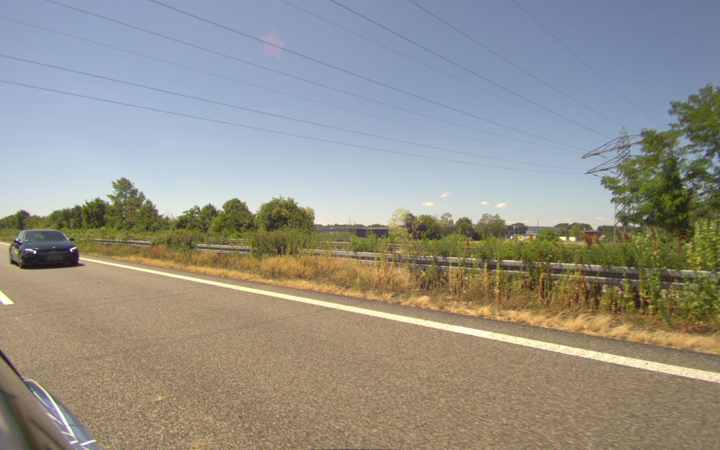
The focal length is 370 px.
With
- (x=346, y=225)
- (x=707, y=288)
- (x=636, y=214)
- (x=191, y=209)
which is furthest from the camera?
(x=191, y=209)

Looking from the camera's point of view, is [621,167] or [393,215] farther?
[621,167]

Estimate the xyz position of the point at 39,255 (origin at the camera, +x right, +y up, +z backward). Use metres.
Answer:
(-14.08, -1.38, -16.71)

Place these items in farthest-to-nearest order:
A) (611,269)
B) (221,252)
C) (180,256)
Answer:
(180,256) → (221,252) → (611,269)

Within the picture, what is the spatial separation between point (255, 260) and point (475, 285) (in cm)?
747

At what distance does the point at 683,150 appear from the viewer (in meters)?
22.4

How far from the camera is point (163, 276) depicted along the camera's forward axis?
11.7 meters

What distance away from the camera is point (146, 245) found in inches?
778

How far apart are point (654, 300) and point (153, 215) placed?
8727cm

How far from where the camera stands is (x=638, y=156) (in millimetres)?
24896

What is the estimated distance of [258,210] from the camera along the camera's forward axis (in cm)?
5506

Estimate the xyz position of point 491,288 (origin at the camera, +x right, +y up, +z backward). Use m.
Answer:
(2.63, -1.21, -7.17)

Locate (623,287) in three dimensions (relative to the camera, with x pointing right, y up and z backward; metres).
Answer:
(4.67, -1.07, -6.48)

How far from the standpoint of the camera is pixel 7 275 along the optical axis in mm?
12229

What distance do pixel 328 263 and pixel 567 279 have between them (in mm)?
5634

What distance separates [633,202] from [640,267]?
2294cm

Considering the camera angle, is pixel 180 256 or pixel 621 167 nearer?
pixel 180 256

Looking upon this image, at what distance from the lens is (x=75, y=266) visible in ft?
49.5

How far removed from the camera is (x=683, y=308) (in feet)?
18.5

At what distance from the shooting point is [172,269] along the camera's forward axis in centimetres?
1376

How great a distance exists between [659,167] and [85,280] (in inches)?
1249

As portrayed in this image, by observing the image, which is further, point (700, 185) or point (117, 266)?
point (700, 185)

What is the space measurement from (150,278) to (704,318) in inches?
495
